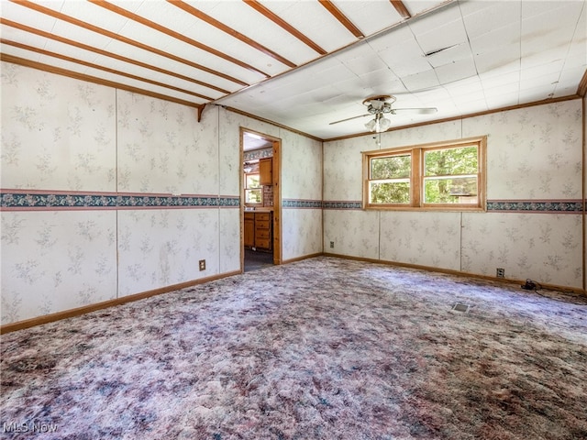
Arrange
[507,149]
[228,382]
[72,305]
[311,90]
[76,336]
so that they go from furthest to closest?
[507,149]
[311,90]
[72,305]
[76,336]
[228,382]

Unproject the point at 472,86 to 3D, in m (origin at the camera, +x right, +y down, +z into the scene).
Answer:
(2.12, -1.58, 3.29)

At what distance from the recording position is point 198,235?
387cm

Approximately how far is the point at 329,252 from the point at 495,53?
4.30m

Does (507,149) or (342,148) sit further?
(342,148)

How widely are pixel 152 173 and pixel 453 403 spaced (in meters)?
3.58

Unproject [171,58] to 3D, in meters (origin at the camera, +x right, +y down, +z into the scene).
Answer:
(-1.12, -1.48, 2.55)

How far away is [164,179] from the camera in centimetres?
351

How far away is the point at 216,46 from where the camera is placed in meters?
2.37

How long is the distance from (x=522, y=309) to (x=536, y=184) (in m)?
1.91

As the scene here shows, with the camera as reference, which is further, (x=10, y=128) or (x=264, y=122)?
(x=264, y=122)

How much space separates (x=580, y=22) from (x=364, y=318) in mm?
2930

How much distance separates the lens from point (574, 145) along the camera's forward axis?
3564 millimetres

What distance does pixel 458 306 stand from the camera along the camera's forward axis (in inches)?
119

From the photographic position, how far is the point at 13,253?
8.13 feet

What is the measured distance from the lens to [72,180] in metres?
2.81

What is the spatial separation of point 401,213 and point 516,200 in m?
1.64

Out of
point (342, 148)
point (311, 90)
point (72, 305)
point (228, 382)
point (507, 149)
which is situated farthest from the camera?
point (342, 148)

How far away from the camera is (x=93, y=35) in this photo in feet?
7.15

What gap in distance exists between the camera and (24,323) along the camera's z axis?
2.51m

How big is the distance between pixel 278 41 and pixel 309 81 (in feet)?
2.77

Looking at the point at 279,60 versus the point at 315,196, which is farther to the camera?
the point at 315,196

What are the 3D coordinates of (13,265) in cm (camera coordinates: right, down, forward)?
(-250, 40, 248)
